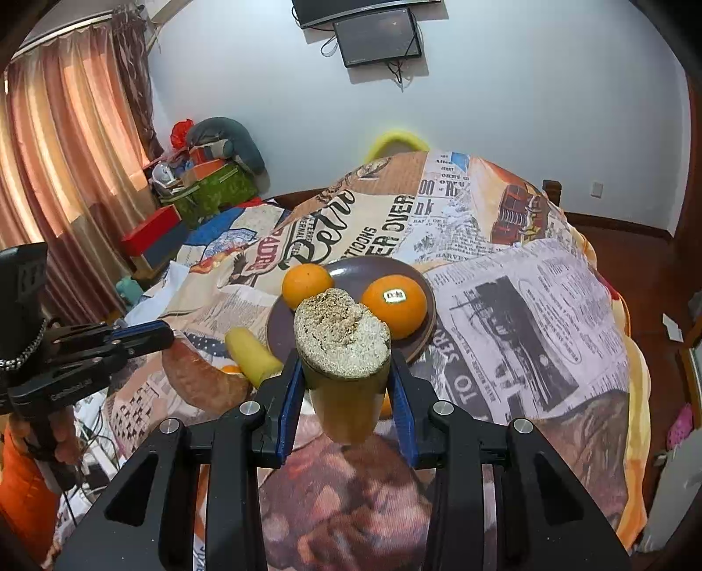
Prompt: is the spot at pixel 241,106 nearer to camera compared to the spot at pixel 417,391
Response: No

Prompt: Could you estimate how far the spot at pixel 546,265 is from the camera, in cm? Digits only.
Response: 29.6

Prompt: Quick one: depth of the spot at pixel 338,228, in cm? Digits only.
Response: 51.4

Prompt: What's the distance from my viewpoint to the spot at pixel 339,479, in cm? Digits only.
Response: 17.4

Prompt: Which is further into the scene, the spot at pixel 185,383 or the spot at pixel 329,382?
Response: spot at pixel 185,383

